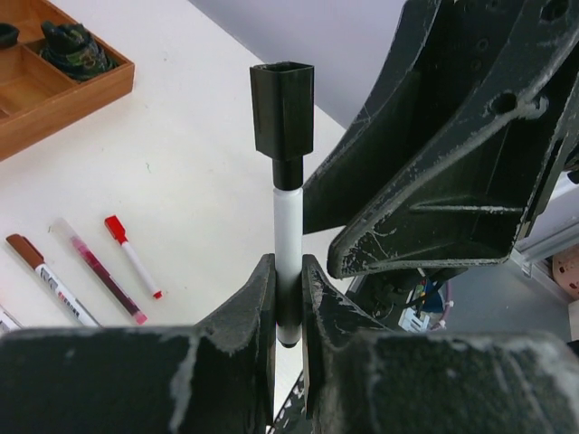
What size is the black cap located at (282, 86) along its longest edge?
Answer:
0.034m
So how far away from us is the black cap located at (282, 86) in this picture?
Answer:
0.084m
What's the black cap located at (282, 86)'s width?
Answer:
0.015m
